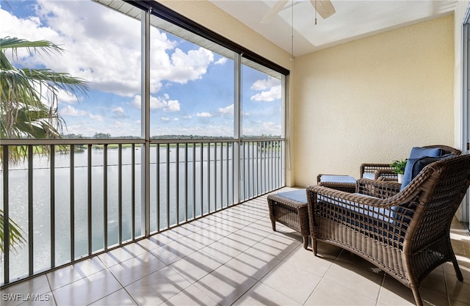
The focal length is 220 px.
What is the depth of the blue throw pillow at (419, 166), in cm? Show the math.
Edges: (400, 189), (454, 154)
Actual span ≈ 42.5 cm
Span in pixels = sqrt((454 - 400)^2 + (189 - 154)^2) = 64 px
Depth = focal length * actual span / span in pixels = 220 * 42.5 / 64 = 146.1 cm
